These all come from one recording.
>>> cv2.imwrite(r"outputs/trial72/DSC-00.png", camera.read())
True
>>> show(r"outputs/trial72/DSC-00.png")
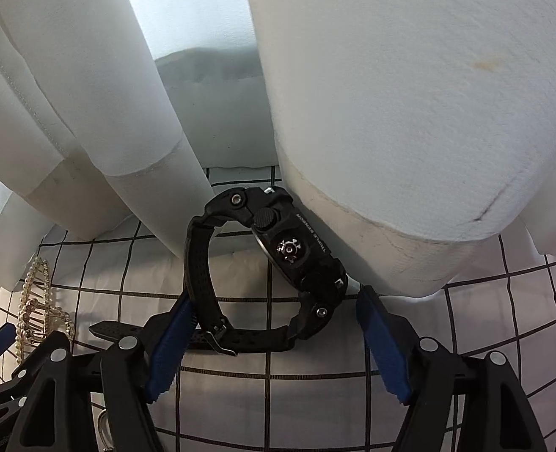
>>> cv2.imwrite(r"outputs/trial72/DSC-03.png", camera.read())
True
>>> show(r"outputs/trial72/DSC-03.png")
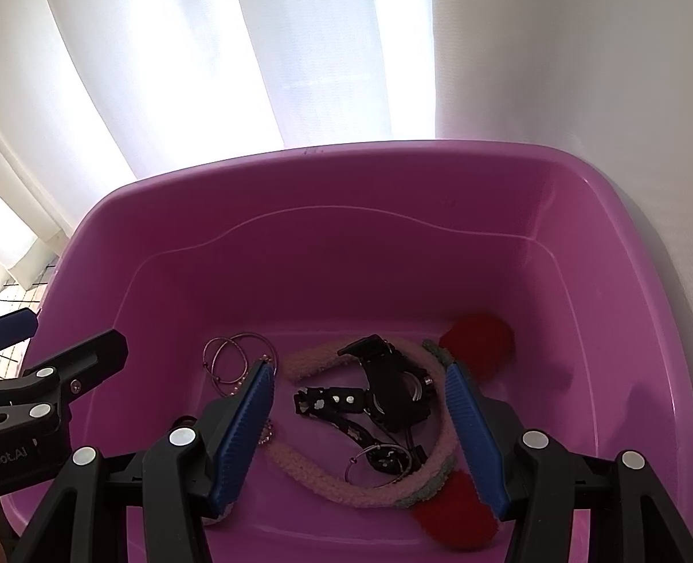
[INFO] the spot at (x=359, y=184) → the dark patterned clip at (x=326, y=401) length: 7 in
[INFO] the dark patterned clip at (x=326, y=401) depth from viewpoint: 11 in
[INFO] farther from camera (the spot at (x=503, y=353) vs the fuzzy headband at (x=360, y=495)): The spot at (x=503, y=353)
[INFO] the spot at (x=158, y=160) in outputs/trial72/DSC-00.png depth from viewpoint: 3 in
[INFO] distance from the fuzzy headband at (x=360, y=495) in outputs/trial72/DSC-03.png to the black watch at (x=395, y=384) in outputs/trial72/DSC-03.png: 4 in
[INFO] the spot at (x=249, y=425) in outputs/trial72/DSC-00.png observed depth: 4 in
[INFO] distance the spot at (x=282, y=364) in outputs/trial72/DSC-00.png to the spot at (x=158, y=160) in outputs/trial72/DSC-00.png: 4 in
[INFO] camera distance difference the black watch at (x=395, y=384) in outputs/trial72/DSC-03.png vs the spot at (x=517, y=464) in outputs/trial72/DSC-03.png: 7 in
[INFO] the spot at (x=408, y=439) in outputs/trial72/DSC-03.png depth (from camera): 10 in
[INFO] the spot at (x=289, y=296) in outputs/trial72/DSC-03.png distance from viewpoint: 12 in
